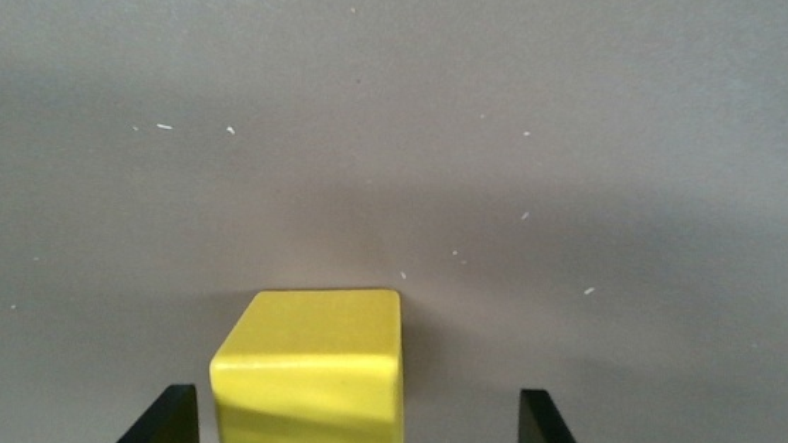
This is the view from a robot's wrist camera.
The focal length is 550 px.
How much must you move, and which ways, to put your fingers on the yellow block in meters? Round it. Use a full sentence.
For the tool tip to get to the yellow block, move it 0.01 metres left, 0.02 metres up and 0.02 metres back.
